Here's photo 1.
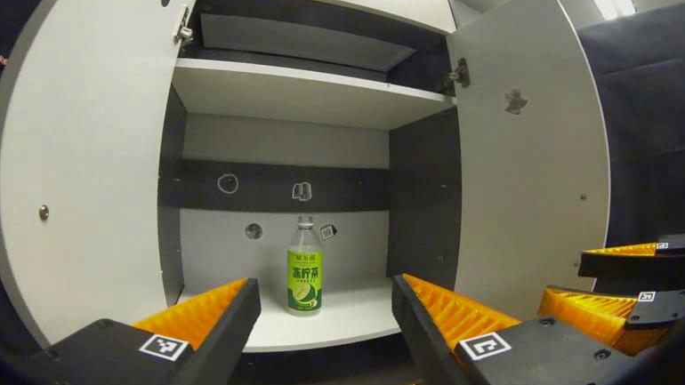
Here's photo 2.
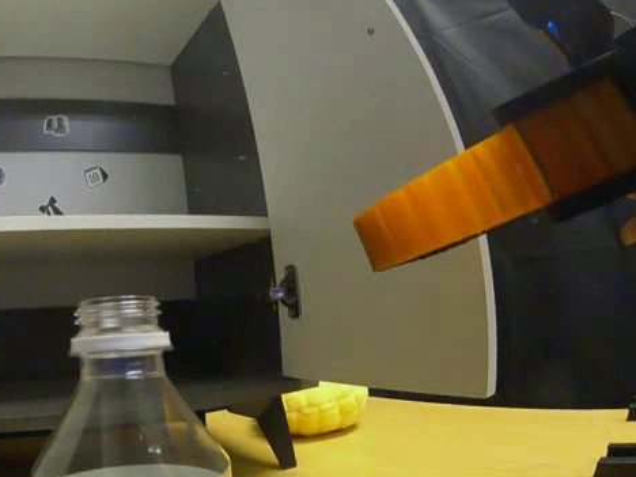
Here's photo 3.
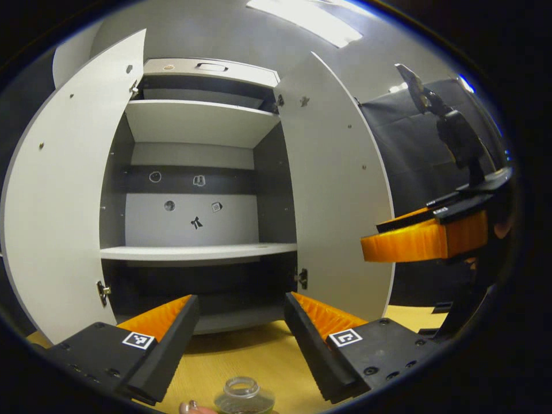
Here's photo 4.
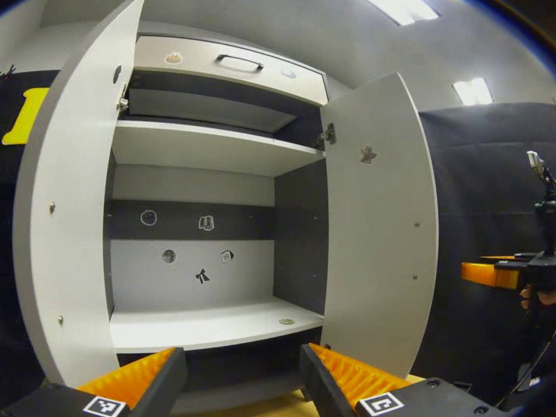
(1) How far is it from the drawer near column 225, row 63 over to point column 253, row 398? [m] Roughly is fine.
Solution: Around 0.89 m.
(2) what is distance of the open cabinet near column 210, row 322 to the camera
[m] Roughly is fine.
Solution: I'd say 0.48 m.
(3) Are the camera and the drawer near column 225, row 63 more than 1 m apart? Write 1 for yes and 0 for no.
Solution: 0
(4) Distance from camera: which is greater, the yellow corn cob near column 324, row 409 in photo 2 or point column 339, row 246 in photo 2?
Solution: The yellow corn cob near column 324, row 409 in photo 2 is more distant.
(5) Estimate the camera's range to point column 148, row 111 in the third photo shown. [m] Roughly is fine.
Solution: That's 0.37 m.
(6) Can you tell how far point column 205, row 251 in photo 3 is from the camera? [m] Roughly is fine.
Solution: 0.37 m or so.
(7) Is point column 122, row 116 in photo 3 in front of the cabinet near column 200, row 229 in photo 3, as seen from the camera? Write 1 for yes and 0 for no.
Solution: 1
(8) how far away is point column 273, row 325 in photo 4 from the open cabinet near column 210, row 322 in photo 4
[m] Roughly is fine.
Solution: I get 0.15 m.
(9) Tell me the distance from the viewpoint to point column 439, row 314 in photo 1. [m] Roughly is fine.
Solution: Looks like 0.11 m.
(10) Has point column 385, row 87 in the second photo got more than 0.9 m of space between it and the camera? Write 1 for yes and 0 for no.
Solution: 0
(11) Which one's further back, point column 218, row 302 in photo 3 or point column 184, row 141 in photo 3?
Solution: The more distant is point column 184, row 141 in photo 3.
